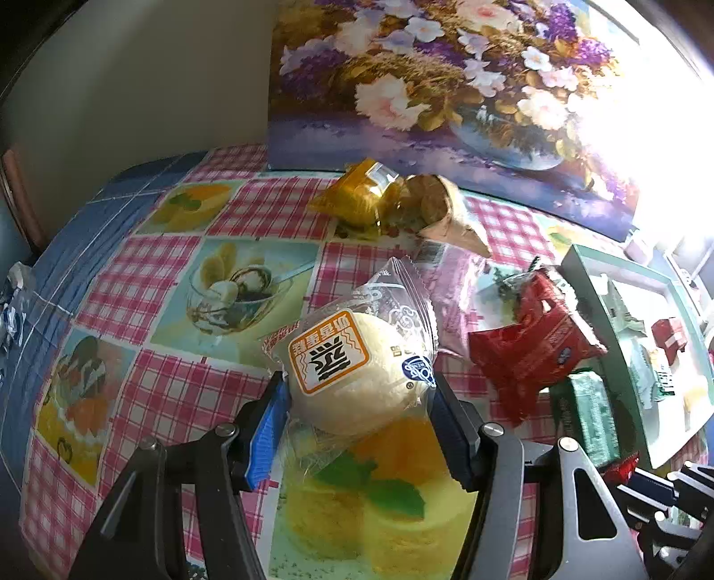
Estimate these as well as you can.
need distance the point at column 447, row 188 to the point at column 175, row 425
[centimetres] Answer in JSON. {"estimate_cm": 27.5}
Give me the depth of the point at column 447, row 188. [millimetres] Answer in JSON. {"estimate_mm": 215}
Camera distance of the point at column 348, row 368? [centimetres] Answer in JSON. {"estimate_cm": 10.0}
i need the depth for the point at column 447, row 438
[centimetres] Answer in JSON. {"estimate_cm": 8.4}
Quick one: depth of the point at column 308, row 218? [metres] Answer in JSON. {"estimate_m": 0.254}
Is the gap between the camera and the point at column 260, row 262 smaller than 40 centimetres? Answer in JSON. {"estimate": true}
